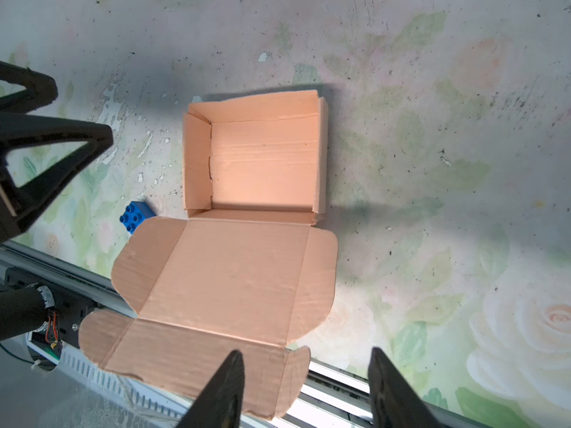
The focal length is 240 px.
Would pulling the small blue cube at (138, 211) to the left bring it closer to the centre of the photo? no
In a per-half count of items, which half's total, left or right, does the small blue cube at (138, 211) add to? left
